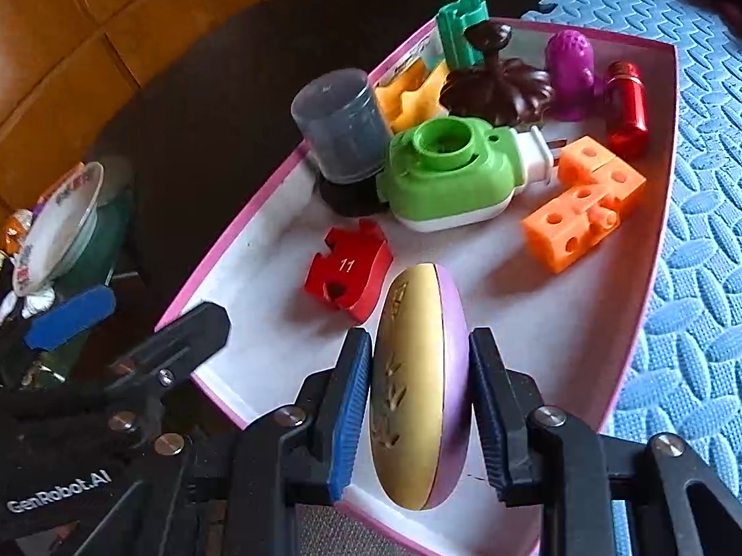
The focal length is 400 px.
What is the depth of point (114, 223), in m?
0.359
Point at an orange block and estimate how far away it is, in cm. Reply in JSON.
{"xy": [578, 219], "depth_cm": 15.7}
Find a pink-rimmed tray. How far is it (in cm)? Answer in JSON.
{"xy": [567, 328], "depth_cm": 15.3}
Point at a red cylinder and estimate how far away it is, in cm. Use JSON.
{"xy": [622, 94], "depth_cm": 19.6}
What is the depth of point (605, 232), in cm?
16.0
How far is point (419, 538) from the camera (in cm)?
10.7
